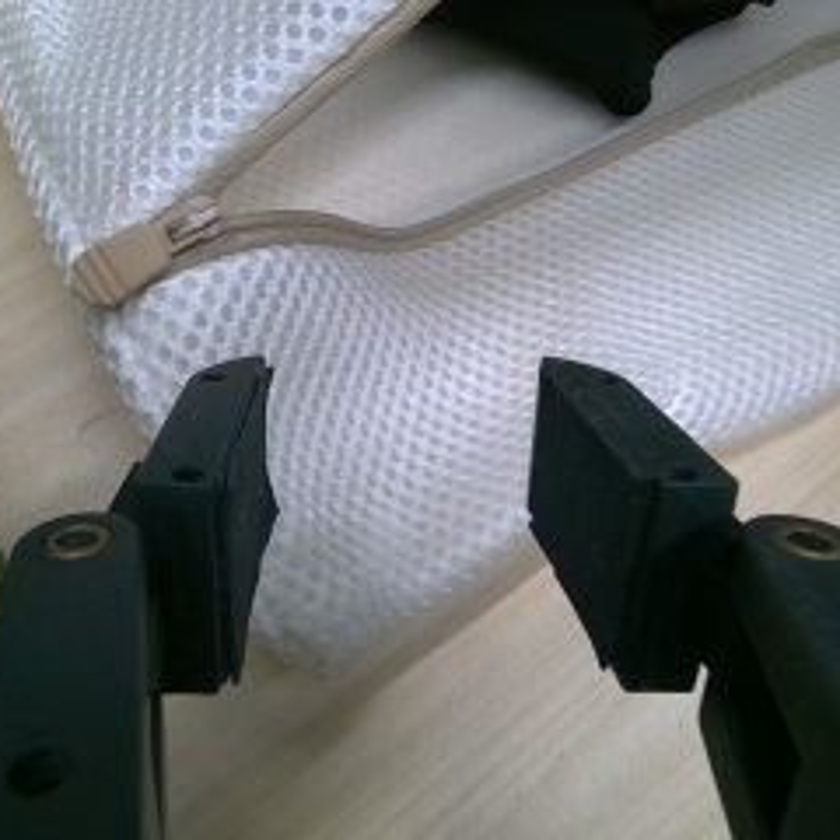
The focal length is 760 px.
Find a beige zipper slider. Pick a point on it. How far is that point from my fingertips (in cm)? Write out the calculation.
Where the fingertips would meet: pixel (387, 387), depth: about 10.8 cm
Beige zipper slider: pixel (127, 260), depth: about 11.8 cm
Forward = object depth - fingertip depth = 11.8 - 10.8 = 1.0 cm
Right of the fingertips: about -4.0 cm
Down from the fingertips: about -2.0 cm
Straight-line distance = sqrt(forward^2 + right^2 + down^2) = sqrt(1.0^2 + (-4.0)^2 + (-2.0)^2) = 4.6 cm
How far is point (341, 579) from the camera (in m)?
0.130
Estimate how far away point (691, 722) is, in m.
0.148
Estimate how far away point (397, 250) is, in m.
0.169
